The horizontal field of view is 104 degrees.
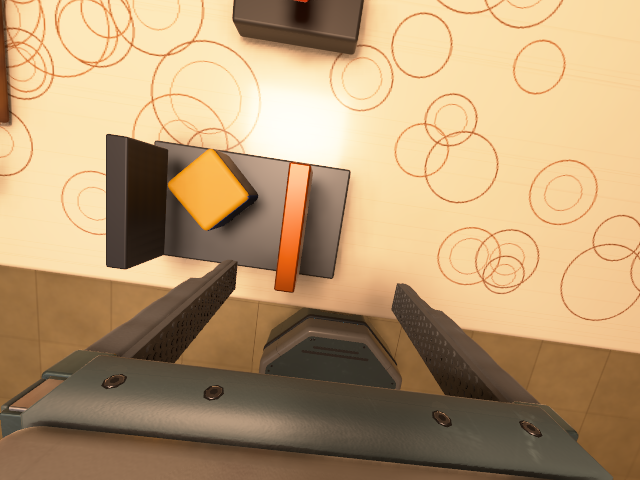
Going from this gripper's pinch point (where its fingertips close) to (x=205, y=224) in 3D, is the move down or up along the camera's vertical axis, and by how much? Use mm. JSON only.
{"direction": "up", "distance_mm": 53}

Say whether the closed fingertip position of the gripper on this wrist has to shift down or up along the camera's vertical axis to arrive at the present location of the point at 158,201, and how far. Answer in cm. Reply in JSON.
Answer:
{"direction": "up", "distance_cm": 7.5}

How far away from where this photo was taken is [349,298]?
1.097ft

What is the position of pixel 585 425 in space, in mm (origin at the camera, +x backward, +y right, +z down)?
(-1284, 1356, 948)

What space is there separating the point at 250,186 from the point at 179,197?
6.8cm

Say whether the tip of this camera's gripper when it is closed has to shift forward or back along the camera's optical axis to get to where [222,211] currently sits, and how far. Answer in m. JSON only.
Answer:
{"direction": "forward", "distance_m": 0.039}

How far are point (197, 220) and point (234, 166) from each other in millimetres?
68

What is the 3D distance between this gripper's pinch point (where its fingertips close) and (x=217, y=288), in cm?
7.7

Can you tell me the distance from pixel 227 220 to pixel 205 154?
0.069 m

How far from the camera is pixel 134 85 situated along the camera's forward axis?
0.947ft

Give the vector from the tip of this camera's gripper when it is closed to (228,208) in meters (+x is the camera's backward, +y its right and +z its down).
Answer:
(-0.038, -0.086, -0.068)

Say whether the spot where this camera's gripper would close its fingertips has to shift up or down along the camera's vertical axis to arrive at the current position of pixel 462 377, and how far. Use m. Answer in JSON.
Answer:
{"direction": "down", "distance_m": 0.024}

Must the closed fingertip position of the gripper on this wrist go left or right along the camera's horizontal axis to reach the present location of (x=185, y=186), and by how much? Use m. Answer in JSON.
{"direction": "left", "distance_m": 0.125}

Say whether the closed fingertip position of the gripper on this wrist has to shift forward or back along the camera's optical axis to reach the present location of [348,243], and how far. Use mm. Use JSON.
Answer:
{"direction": "forward", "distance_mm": 116}

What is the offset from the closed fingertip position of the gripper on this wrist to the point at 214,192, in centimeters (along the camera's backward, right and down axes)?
(-3.5, -9.8, -8.3)

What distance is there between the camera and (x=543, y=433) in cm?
6.5

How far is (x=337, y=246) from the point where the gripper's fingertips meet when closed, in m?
0.098

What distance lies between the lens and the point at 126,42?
281 mm

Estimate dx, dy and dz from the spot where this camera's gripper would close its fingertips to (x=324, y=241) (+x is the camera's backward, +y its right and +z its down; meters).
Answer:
(-0.089, 0.008, -0.036)

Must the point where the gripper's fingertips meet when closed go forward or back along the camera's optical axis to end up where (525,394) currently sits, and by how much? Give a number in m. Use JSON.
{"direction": "back", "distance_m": 0.110}
